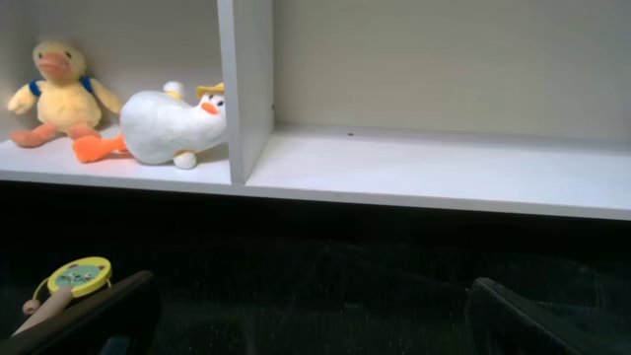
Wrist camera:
[request] Left or right: which way must the jaws travel to line up with the seated yellow plush duck located at (69, 111)?
[reply] left
[request] How much further along its pointing direction must the tool tip go to reach the level of the seated yellow plush duck located at (69, 111) in centimeters?
[reply] about 30 cm
